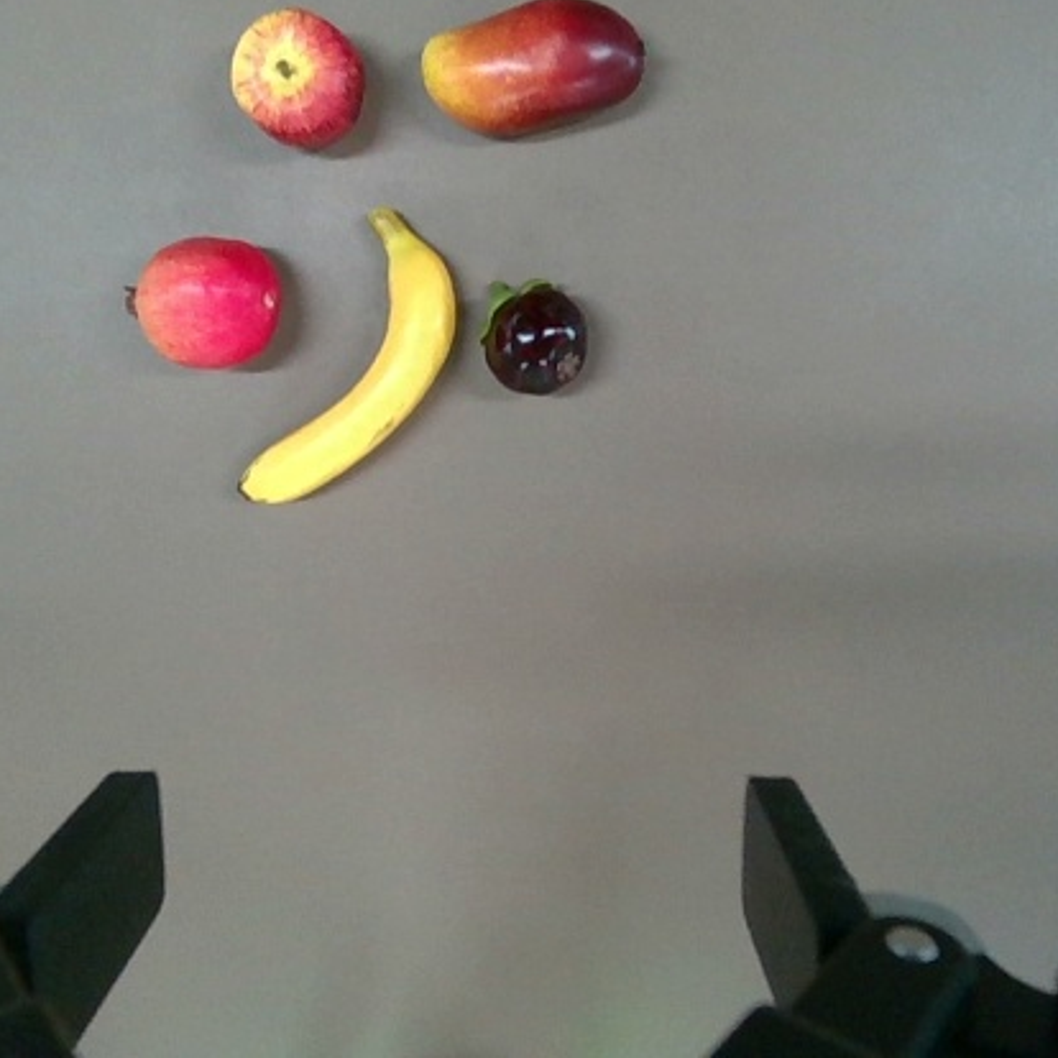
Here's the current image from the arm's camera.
The position of the long curved yellow banana near (328, 445), relative to the plain red round fruit near (208, 297) in the camera's left/right, up/down and forward/back directions, is 57mm right, 80mm down and 42mm forward.
Given the location of the apple near (297, 72), the move that brings the plain red round fruit near (208, 297) there in camera terms is 51mm right, 117mm up and 14mm back.
